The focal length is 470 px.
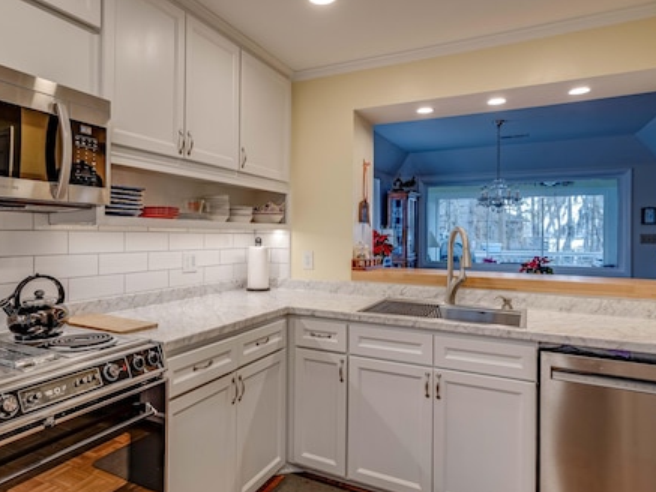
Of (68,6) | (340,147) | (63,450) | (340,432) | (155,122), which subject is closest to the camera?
(63,450)

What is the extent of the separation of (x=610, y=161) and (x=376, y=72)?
456 cm

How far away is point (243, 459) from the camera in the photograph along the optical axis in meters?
2.16

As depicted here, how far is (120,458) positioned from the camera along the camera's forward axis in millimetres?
1480

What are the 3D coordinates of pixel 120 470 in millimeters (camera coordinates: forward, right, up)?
(1477, -667, -720)

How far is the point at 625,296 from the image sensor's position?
2465 mm

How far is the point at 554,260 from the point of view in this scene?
6857mm

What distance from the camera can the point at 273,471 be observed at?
2.42 meters

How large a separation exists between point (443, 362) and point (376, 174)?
406 cm

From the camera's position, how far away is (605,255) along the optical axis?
6.52 meters

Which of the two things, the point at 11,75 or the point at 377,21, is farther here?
the point at 377,21

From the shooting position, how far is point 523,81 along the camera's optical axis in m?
2.59

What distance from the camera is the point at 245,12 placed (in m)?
2.31

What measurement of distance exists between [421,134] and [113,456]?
4850mm

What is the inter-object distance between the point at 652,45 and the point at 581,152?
421cm

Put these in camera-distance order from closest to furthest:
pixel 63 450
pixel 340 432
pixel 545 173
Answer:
pixel 63 450
pixel 340 432
pixel 545 173

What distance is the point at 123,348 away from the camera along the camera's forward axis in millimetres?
1541

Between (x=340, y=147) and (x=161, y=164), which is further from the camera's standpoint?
(x=340, y=147)

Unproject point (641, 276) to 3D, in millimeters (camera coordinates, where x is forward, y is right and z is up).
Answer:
(6121, 3834, -370)

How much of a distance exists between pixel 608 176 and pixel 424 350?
17.5ft

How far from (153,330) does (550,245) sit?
634 cm

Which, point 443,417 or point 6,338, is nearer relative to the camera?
point 6,338

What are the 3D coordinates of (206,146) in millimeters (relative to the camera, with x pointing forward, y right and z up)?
(2348, -626, 512)
